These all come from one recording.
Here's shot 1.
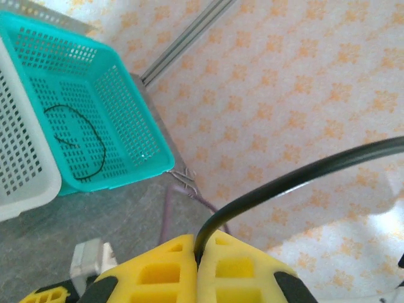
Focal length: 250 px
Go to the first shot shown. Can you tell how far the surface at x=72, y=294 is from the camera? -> 252 mm from the camera.
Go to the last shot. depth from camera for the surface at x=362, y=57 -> I'd estimate 590 mm.
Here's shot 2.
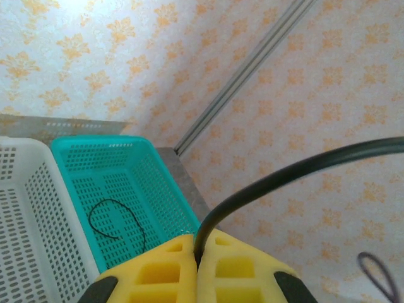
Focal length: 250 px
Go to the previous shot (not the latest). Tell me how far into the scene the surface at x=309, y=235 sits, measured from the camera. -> It's roughly 686 mm from the lens.
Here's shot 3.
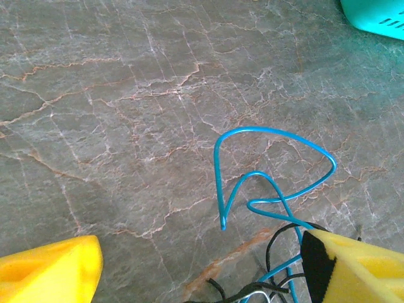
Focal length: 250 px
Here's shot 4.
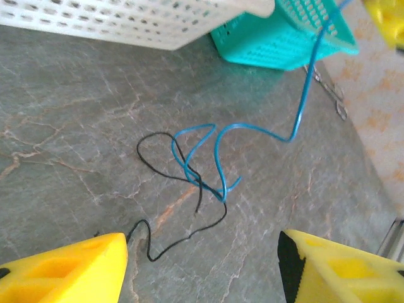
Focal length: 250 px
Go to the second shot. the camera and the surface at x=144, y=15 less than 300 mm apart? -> No
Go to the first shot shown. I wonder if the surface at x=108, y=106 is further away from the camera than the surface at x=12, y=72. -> Yes
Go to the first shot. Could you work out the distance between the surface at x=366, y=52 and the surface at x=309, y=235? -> I get 488 mm.
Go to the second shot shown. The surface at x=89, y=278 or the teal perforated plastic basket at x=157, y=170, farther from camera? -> The teal perforated plastic basket at x=157, y=170.
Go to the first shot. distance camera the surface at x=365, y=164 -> It's about 608 mm away.
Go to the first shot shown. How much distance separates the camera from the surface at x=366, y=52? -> I'd estimate 585 mm.
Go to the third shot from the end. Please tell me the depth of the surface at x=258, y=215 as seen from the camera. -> Somewhere near 790 mm.
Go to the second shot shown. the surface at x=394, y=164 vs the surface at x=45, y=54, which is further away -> Looks like the surface at x=394, y=164.
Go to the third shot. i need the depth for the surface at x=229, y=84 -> Maybe 141 mm.
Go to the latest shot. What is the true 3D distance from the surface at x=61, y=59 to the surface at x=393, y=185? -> That's roughly 726 mm.
